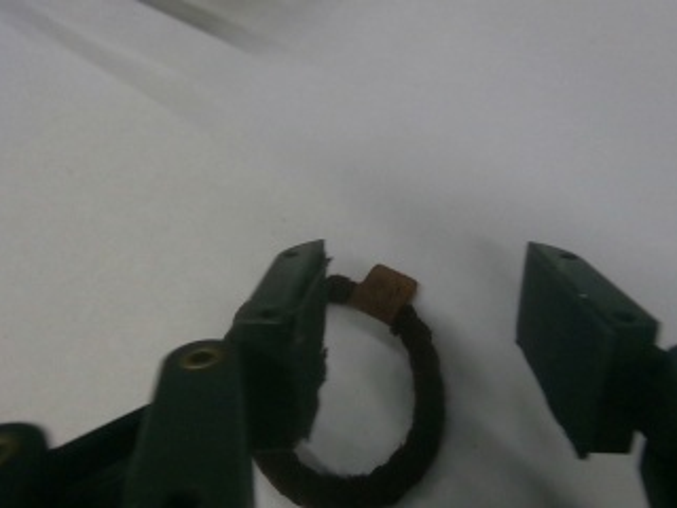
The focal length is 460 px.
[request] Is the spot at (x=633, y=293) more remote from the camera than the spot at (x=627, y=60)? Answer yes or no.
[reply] no
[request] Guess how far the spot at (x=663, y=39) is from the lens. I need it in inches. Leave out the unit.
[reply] 6.6
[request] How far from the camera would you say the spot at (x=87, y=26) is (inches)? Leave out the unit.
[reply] 8.9
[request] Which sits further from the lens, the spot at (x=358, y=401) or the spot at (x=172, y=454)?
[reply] spot at (x=358, y=401)
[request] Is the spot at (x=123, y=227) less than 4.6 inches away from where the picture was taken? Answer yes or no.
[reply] no
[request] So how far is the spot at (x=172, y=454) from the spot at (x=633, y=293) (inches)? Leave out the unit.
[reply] 5.0
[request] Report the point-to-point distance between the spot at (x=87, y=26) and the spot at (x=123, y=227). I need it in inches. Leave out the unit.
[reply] 4.8
